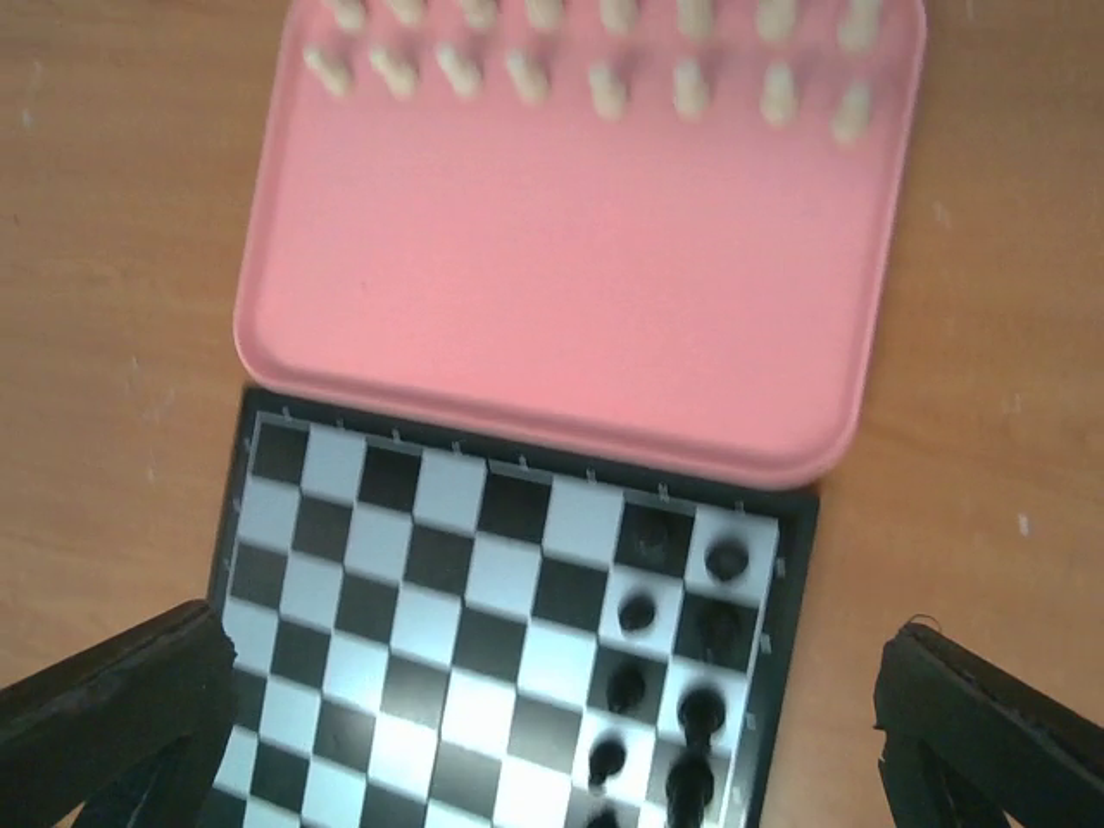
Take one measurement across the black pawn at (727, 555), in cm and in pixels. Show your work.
True size: about 1.8 cm
Edge pixels: (727, 539), (727, 582)
Size in pixels = 582 - 539 = 43 px
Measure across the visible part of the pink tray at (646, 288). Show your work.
True size: about 19.3 cm
Edge pixels: (534, 441), (605, 35)
Size in pixels = sqrt((605 - 534)^2 + (441 - 35)^2) = 412 px
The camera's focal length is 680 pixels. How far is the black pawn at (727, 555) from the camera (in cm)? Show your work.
Depth = focal length * true size / size in pixels = 680 * 1.8 / 43 = 28.5 cm
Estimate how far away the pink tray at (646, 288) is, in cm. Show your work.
Depth = focal length * true size / size in pixels = 680 * 19.3 / 412 = 31.9 cm
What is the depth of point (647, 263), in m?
0.306
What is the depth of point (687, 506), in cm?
28.4
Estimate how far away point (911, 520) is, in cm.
27.5
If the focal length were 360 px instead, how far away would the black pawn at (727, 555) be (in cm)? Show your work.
Depth = focal length * true size / size in pixels = 360 * 1.8 / 43 = 15.1 cm
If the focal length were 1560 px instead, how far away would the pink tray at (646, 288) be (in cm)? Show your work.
Depth = focal length * true size / size in pixels = 1560 * 19.3 / 412 = 73.1 cm
